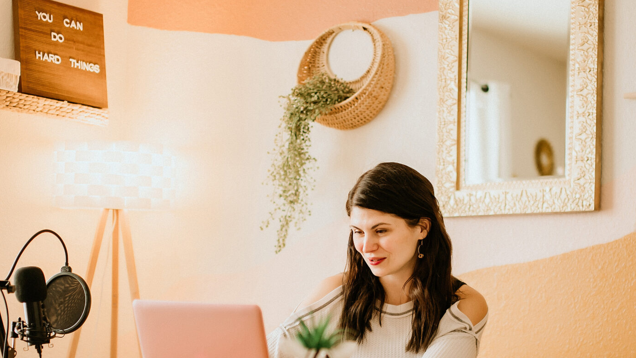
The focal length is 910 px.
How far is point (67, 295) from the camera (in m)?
2.137
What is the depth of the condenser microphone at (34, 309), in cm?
204.7
